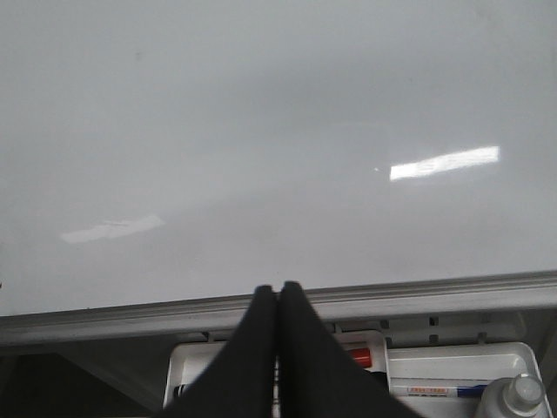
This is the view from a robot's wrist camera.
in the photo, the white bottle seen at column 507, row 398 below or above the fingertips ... below
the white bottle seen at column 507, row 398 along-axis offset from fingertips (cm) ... 10.7
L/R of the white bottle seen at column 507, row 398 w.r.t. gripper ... right
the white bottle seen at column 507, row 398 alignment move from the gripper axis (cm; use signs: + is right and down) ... [14.2, 13.9]
